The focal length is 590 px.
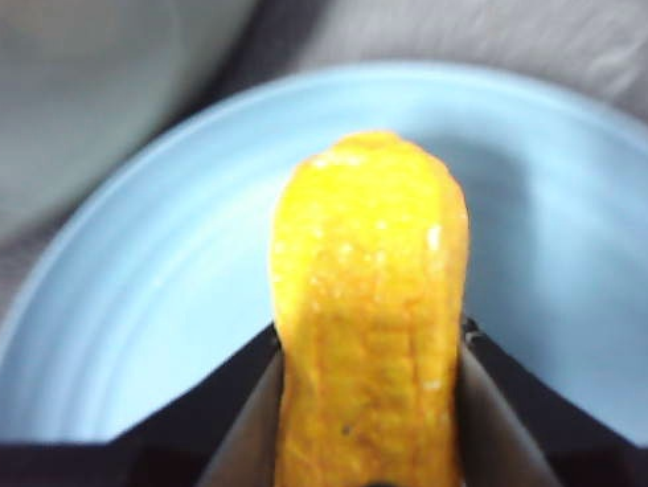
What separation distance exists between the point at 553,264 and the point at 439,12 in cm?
7.9

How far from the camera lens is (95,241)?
0.535ft

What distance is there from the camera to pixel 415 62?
6.49 inches

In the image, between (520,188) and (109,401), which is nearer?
(520,188)

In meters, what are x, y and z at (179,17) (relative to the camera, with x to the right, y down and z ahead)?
(-0.034, -0.053, 0.141)

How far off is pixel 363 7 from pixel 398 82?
0.152 ft

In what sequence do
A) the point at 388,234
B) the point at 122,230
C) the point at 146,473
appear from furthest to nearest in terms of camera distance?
the point at 122,230 → the point at 388,234 → the point at 146,473

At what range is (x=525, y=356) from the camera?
137 mm

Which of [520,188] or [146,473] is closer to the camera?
[146,473]

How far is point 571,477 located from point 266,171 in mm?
109

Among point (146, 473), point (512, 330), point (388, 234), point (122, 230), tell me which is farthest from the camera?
point (122, 230)

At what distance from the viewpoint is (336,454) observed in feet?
0.330

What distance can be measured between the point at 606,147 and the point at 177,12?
102 mm

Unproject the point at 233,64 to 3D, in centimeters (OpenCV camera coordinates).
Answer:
(-2.8, -5.6, 18.5)

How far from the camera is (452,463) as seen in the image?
0.345 feet

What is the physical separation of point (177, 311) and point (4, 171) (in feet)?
0.181

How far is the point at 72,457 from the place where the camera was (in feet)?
0.195

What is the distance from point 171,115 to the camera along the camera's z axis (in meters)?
0.159

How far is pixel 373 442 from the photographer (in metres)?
0.100

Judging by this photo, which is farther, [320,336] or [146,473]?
[320,336]

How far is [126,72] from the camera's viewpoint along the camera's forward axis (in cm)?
13.9

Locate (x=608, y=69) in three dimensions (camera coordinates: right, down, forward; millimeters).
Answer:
(73, -44, 146)

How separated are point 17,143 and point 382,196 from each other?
0.083 meters
